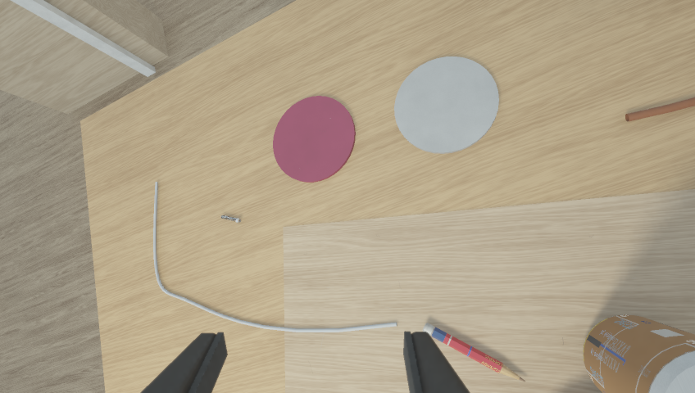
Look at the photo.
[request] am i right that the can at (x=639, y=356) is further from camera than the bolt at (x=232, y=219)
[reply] no
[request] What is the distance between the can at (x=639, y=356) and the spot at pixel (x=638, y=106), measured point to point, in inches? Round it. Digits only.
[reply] 8
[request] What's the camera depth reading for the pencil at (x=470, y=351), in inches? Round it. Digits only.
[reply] 12
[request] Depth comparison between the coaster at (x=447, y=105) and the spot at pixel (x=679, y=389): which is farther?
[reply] coaster at (x=447, y=105)
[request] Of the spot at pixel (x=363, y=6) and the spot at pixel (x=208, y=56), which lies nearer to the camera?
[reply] spot at pixel (x=363, y=6)
